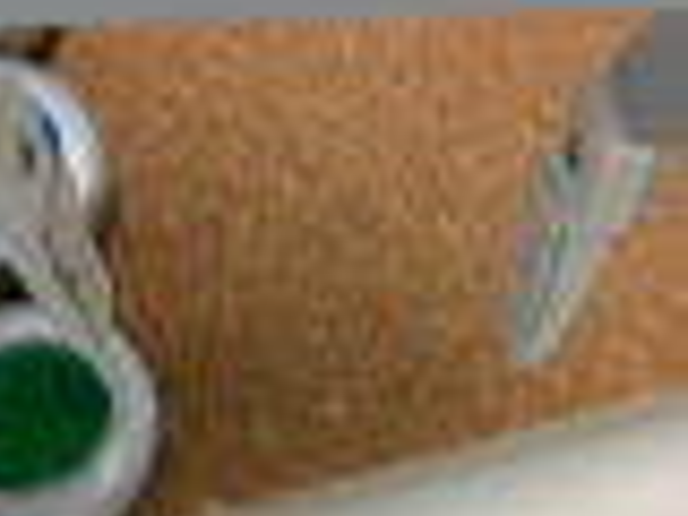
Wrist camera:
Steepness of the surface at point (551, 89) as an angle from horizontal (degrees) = 0
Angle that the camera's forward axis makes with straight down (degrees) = 25
